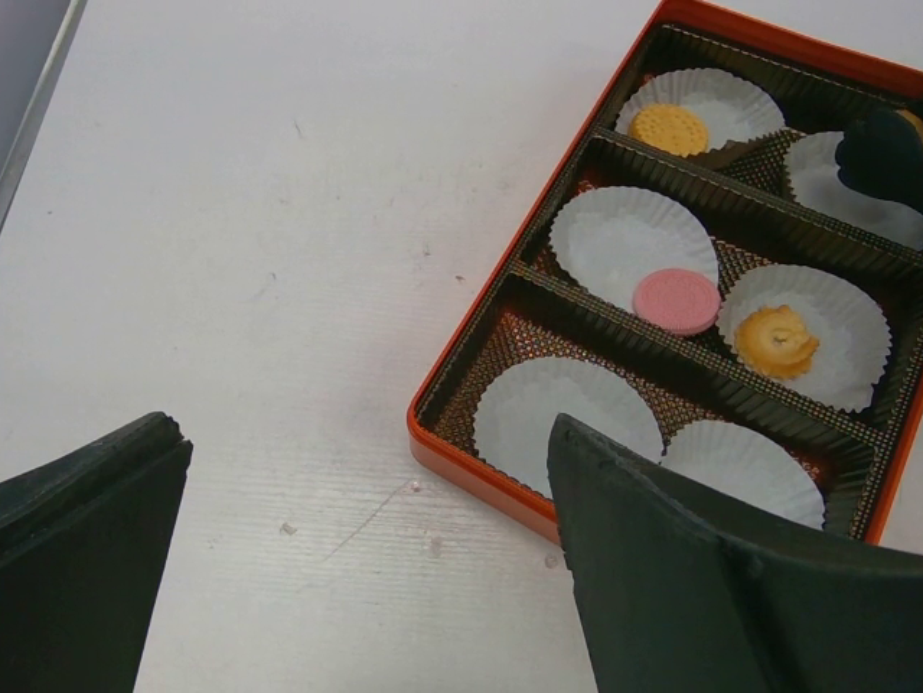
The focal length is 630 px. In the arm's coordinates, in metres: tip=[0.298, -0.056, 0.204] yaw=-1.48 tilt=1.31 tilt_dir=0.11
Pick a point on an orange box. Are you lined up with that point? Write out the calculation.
Orange box: pixel (535, 316)
Where the gripper would land if it went straight down: (394, 539)
Gap right in the image ≈ 0.078 m
Gap up in the image ≈ 0.116 m
Image right, in the arm's axes = (cos(yaw), sin(yaw)) = (cos(-1.48), sin(-1.48)) = (0.091, -0.996)
Image up, in the arm's axes = (-sin(yaw), cos(yaw)) = (0.996, 0.091)
Move = gap right · image right + gap up · image up = 0.078 · (0.091, -0.996) + 0.116 · (0.996, 0.091) = (0.123, -0.067) m
Target = tip + move = (0.298, -0.056) + (0.123, -0.067) = (0.421, -0.123) m
Distance to move = √(0.123² + (-0.067)²) = 0.140 m
Lined up (within 0.02 m)? 0.140 ≥ 0.02, so no
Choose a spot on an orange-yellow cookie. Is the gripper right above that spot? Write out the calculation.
Orange-yellow cookie: pixel (667, 126)
Where the gripper would land if it went straight down: (394, 539)
Gap right in the image ≈ 0.171 m
Gap up in the image ≈ 0.247 m
Image right, in the arm's axes = (cos(yaw), sin(yaw)) = (cos(-1.48), sin(-1.48)) = (0.091, -0.996)
Image up, in the arm's axes = (-sin(yaw), cos(yaw)) = (0.996, 0.091)
Move = gap right · image right + gap up · image up = 0.171 · (0.091, -0.996) + 0.247 · (0.996, 0.091) = (0.262, -0.148) m
Target = tip + move = (0.298, -0.056) + (0.262, -0.148) = (0.560, -0.204) m
Distance to move = √(0.262² + (-0.148)²) = 0.301 m
Lined up (within 0.02 m)? 0.301 ≥ 0.02, so no
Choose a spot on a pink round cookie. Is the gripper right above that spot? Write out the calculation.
Pink round cookie: pixel (675, 299)
Where the gripper would land if it went straight down: (394, 539)
Gap right in the image ≈ 0.156 m
Gap up in the image ≈ 0.125 m
Image right, in the arm's axes = (cos(yaw), sin(yaw)) = (cos(-1.48), sin(-1.48)) = (0.091, -0.996)
Image up, in the arm's axes = (-sin(yaw), cos(yaw)) = (0.996, 0.091)
Move = gap right · image right + gap up · image up = 0.156 · (0.091, -0.996) + 0.125 · (0.996, 0.091) = (0.139, -0.144) m
Target = tip + move = (0.298, -0.056) + (0.139, -0.144) = (0.437, -0.200) m
Distance to move = √(0.139² + (-0.144)²) = 0.200 m
Lined up (within 0.02 m)? 0.200 ≥ 0.02, so no
